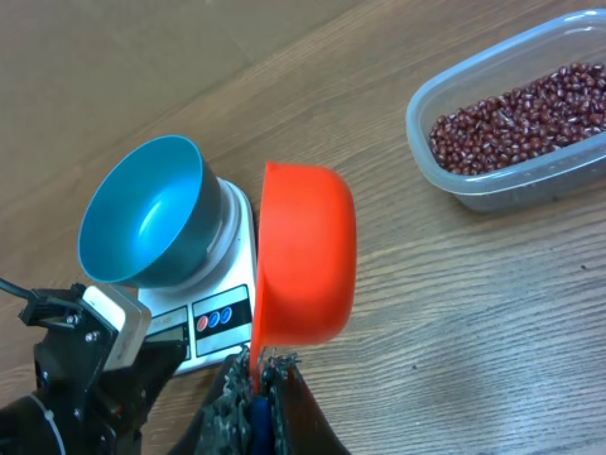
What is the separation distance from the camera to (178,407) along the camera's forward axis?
0.388 m

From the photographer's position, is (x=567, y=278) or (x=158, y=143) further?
(x=158, y=143)

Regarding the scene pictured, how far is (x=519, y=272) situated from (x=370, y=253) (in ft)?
0.382

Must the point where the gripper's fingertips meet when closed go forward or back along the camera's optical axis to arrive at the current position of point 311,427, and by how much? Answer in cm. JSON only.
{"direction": "back", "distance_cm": 3.3}

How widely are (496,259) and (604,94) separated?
0.140 metres

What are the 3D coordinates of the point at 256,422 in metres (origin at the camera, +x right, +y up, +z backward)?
(-0.008, -0.033, -0.069)

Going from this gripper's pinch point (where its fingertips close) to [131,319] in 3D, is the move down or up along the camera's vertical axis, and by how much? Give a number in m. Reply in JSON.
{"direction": "down", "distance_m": 0.021}

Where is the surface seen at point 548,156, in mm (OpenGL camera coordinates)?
(153, 45, -269)

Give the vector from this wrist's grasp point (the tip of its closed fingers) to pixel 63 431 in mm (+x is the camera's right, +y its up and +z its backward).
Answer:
(-138, -90, -143)

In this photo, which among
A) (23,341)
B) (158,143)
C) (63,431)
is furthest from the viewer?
(23,341)

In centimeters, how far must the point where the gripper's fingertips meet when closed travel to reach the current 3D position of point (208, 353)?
31.1

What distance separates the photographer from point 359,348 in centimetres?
33.9

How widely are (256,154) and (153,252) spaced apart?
6.78 inches

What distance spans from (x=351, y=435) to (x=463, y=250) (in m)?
0.167

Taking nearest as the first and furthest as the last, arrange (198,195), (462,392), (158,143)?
(462,392)
(198,195)
(158,143)

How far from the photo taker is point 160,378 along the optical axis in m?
0.314

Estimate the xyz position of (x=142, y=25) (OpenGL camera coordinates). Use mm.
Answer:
(-222, 278, -545)

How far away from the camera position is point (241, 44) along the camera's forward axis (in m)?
0.585

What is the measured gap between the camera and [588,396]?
264mm

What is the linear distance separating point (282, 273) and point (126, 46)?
1.976 ft

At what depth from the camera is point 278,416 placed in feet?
0.218

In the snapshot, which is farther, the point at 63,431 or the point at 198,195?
the point at 198,195

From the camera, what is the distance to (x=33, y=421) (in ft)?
0.758

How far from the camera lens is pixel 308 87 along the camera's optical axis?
0.523 meters

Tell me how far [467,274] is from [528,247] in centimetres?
4.7

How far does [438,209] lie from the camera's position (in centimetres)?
36.6

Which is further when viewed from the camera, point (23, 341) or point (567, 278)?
point (23, 341)
